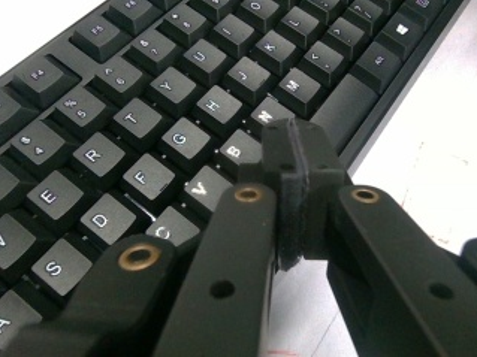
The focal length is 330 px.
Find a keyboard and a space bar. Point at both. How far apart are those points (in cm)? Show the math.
Keyboard: at (103, 139), depth: about 11.5 cm
Space bar: at (340, 115), depth: about 13.1 cm
Difference across the image: about 8.8 cm
Depth difference = 13.1 - 11.5 = 1.6 cm
Straight-line distance = sqrt(difference across the image^2 + depth difference^2) = sqrt(8.8^2 + 1.6^2) = 8.9 cm
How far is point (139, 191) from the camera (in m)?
0.11
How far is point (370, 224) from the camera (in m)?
0.07
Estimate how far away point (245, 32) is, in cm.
13.8
